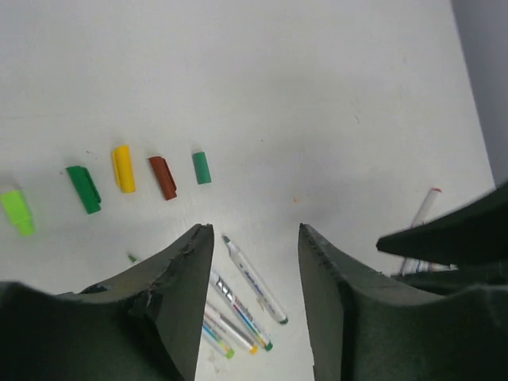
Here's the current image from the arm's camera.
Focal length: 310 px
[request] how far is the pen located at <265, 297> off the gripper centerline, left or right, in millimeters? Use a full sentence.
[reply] The TCP must translate sideways to align with the pen located at <265, 297>, by 11 mm right.
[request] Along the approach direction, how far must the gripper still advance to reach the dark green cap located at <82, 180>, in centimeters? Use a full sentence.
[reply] Along where the gripper points, the separation between its tips and the dark green cap located at <82, 180> is 8.8 cm.
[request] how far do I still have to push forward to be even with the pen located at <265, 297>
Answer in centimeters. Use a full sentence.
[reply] Along where the gripper points, the separation between its tips and the pen located at <265, 297> is 4.2 cm.
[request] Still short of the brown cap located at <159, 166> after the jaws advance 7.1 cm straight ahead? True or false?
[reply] true
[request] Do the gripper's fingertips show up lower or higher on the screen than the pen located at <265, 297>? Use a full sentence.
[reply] In the picture, the gripper's fingertips appear higher than the pen located at <265, 297>.
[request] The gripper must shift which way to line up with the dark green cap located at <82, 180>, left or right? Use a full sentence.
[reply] To center on the dark green cap located at <82, 180>, the arm must translate left.
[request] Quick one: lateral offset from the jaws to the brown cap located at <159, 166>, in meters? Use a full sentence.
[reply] The left/right gap between the gripper fingers and the brown cap located at <159, 166> measures 0.088 m left.
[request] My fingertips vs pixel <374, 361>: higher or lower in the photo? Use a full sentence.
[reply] In the photo, the fingertips appear higher than pixel <374, 361>.
